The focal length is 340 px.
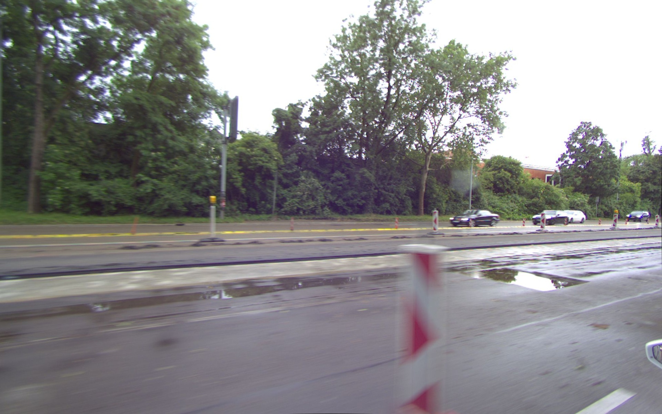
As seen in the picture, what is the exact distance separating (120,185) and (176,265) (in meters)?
15.6

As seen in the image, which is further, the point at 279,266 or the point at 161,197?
the point at 161,197

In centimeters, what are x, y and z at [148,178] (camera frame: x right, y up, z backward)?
(-1128, 184, -2075)

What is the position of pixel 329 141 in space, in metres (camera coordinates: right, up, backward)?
(-0.39, 6.77, -35.09)

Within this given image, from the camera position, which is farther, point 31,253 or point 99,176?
point 99,176

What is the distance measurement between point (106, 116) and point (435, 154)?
32753mm

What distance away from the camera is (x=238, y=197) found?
2685 centimetres

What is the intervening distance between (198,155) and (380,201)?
51.0 feet

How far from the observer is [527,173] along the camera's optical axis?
161 feet

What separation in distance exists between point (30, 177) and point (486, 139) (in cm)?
3315

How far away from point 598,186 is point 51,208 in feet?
216

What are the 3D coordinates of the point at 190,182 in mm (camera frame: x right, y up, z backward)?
(-9538, 1749, -22632)

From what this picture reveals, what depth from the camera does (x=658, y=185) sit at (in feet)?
202

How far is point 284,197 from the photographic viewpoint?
85.0ft

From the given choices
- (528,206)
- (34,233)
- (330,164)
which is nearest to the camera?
(34,233)

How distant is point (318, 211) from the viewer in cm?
2701

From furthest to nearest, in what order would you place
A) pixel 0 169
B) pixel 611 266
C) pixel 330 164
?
pixel 330 164
pixel 0 169
pixel 611 266

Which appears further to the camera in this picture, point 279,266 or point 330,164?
point 330,164

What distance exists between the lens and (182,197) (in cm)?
2131

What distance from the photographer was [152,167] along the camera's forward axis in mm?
21989

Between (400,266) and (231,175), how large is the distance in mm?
18172

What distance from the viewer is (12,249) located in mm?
8669

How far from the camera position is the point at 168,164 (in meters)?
22.4
